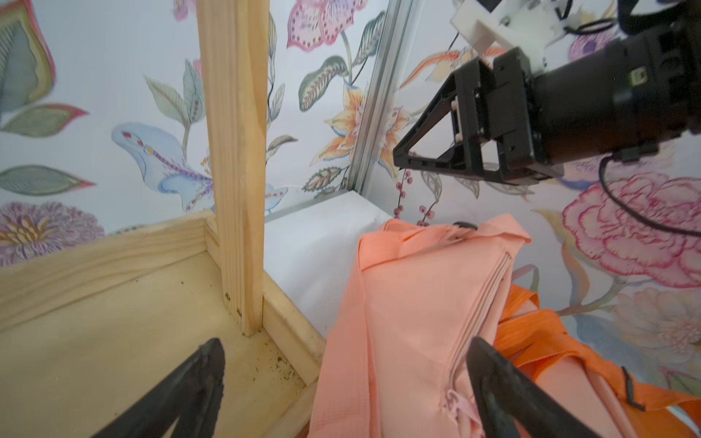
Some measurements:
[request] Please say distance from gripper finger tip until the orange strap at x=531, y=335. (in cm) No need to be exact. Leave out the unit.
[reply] 23
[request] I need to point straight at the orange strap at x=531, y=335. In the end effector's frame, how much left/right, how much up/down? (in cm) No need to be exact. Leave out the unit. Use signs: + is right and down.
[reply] [18, 11]
